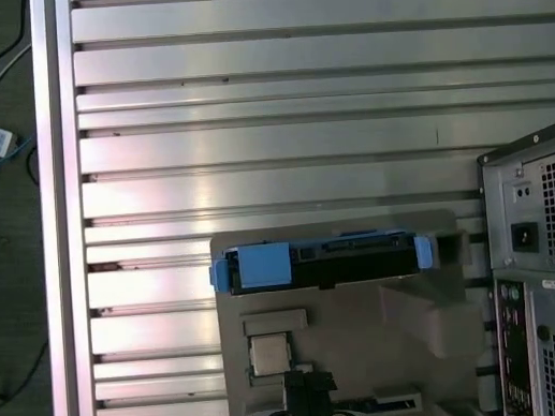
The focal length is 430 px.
- Estimate the distance from the camera to point 158,384. Measure in centimeters. Digits only.
= 36.5
- I want the depth gap: how far behind the disk near 318,262 is point 404,209, in centimeters? Digits only.
= 16.1
- Compute the depth of the chip near 268,354 in camera coordinates. Measure in centimeters. Digits only.
= 35.2
- Distance of point 290,260 from the lens, in centimeters? Digits only.
= 22.1
- How far does point 221,311 lie from the point of view of this shot, in centimeters? Digits only.
= 36.4
- How far is the chip near 268,354 to the disk near 318,262, in centimeters? Digits only.
= 16.3
